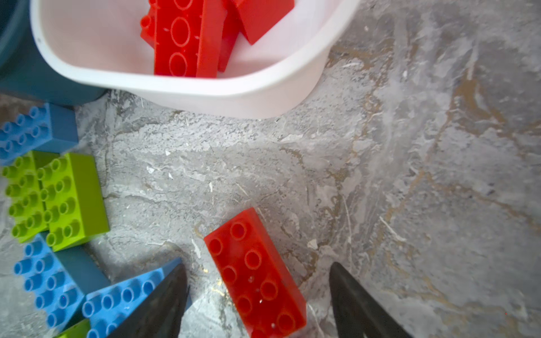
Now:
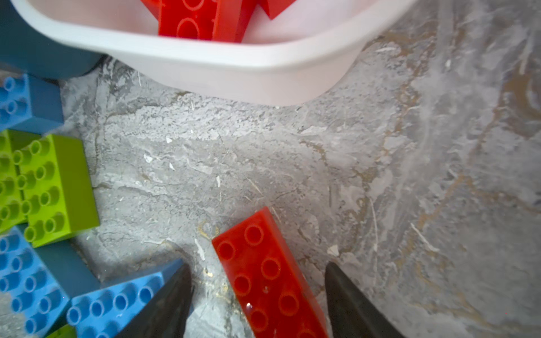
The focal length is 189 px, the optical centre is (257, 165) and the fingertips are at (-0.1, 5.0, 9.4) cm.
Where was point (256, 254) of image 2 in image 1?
[241, 248]
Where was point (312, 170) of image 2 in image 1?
[291, 173]
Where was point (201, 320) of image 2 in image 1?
[199, 312]
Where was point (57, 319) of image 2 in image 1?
[73, 314]
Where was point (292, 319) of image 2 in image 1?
[273, 303]
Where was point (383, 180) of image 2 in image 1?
[353, 179]
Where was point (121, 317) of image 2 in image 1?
[128, 309]
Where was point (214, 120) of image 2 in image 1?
[205, 134]
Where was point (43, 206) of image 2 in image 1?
[62, 215]
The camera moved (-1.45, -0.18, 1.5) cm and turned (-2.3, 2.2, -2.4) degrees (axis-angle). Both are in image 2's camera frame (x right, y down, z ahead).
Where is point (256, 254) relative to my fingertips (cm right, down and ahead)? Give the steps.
In image 1: (241, 248)
Lens distortion: small
With the camera's turn undone = (241, 248) rotated by (2.3, -2.2, 2.4) degrees = (231, 239)
Disparity in x = 231 − 256 = -25 px
Pixels from centre = 231 − 257 = -26 px
Depth = (focal length × move right − pixels from centre × move ahead) ÷ disparity = (189 × (-1.45) − (-26) × 1.5) ÷ (-25) = (-274.05 − (-39)) ÷ (-25) = -235.05 ÷ (-25) = 9.4 cm
Right of the camera ≈ 0.0 cm
Down from the camera ≈ 4.2 cm
From the fingertips = (right, down, depth) − fingertips = (0.0, 4.2, 9.4) − (-0.1, 5.0, 9.4) = (0.1, -0.8, 0.0) cm
If I closed now, would that point be between the fingertips? yes
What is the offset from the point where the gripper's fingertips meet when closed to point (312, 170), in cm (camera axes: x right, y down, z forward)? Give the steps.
In image 1: (291, 173)
Lens distortion: small
With the camera's turn undone = (291, 173) rotated by (2.3, -2.2, 2.4) degrees = (283, 167)
Disparity in x = 283 − 312 = -29 px
Pixels from centre = 283 − 257 = 26 px
Depth = (focal length × move right − pixels from centre × move ahead) ÷ disparity = (189 × (-1.45) − 26 × 1.5) ÷ (-29) = (-274.05 − 39) ÷ (-29) = -313.05 ÷ (-29) = 10.8 cm
Right of the camera = (x − centre x) × depth ÷ focal length = (312 − 257) × 10.8 ÷ 189 = 3.1 cm
Down from the camera = (y − centre y) × depth ÷ focal length = (170 − 165) × 10.8 ÷ 189 = 0.3 cm
From the fingertips = (right, down, depth) − fingertips = (3.1, 0.3, 10.8) − (-0.1, 5.0, 9.4) = (3.2, -4.7, 1.4) cm
If I closed now, would that point be between the fingertips? no
